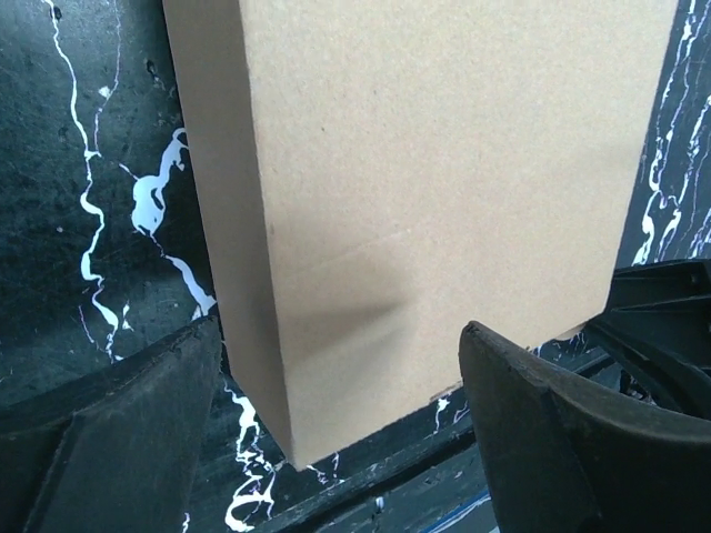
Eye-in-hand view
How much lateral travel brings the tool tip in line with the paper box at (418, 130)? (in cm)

right by 2.3

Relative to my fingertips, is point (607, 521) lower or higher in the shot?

lower

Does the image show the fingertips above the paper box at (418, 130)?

no

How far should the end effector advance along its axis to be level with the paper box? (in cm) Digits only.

3.6

